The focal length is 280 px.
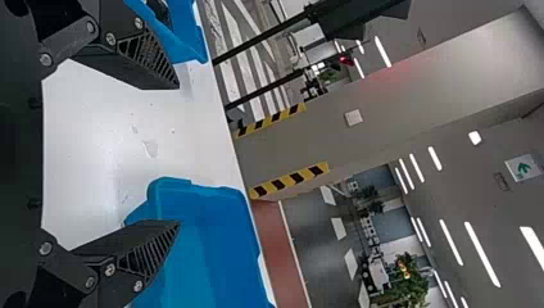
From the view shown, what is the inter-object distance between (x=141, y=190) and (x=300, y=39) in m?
11.066

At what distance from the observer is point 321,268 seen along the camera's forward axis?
4248 millimetres

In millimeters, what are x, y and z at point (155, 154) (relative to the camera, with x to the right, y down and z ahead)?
(-195, 3, 451)

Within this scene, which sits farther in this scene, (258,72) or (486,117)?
(258,72)

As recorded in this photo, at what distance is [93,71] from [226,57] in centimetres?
188.3

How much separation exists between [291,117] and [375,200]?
8.134m

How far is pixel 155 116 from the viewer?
1.605ft

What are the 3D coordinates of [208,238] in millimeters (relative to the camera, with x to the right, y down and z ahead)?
(-120, 152, 494)

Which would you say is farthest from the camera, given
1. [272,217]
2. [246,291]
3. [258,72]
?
[258,72]

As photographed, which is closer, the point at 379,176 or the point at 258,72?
the point at 258,72

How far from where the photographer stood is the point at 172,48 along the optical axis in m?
0.540

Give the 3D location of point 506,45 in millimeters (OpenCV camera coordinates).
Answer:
(1810, -846, 2177)

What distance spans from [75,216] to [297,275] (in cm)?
318.6

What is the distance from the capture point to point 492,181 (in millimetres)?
3897

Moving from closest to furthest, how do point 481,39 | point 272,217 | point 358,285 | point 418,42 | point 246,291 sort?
1. point 246,291
2. point 481,39
3. point 272,217
4. point 418,42
5. point 358,285

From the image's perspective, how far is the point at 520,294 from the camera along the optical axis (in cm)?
451.8

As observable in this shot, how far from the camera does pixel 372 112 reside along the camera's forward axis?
7.985 feet

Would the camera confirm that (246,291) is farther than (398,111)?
No

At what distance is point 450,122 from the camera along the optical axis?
2.218 m

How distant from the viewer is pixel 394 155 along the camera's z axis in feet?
9.079

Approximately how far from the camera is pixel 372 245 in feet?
32.832

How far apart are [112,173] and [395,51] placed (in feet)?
20.775

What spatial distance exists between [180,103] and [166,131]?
0.342ft
